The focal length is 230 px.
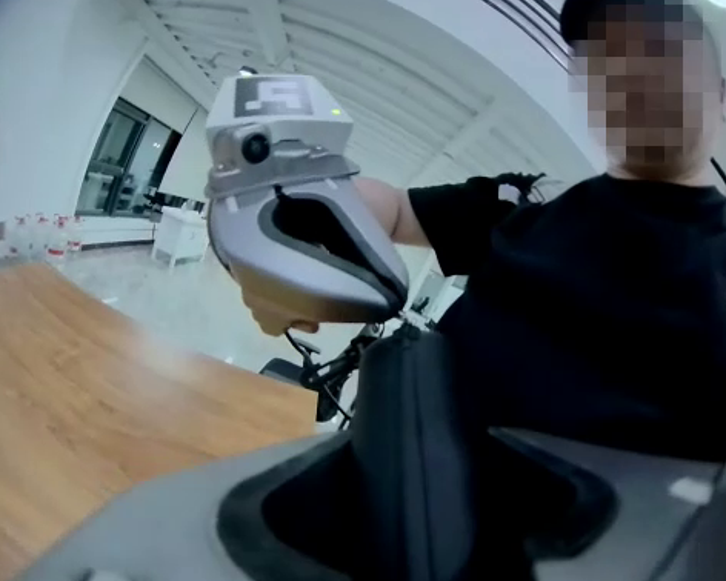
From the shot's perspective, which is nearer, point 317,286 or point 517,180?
point 317,286

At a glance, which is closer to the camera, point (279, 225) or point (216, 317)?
point (279, 225)

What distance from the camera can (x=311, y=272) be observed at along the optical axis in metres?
0.099

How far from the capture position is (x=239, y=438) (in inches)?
14.03

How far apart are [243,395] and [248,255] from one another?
49.4cm

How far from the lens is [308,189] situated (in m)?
0.134

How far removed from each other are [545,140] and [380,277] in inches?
79.88

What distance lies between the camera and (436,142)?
217.4cm

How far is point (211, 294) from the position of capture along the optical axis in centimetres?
315.8

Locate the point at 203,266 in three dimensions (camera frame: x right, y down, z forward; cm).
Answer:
(-252.4, -41.5, 349.8)

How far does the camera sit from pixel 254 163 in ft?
0.396

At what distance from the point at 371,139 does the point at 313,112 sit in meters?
3.131

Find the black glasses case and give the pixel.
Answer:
(426,520)

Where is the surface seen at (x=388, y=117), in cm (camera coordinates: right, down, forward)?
(18.8, -180.6, 216.3)

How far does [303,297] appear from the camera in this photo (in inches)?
3.88

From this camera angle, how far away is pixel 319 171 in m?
0.143

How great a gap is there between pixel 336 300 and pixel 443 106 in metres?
2.311

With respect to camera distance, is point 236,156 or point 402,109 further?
point 402,109
